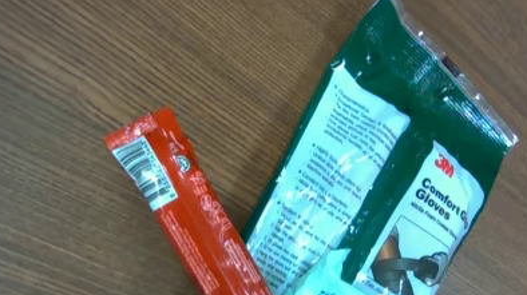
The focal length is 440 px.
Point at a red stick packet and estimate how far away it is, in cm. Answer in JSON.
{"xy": [150, 147], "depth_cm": 19.2}
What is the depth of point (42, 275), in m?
0.187
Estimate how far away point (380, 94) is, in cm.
22.9
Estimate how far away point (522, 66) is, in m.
0.280
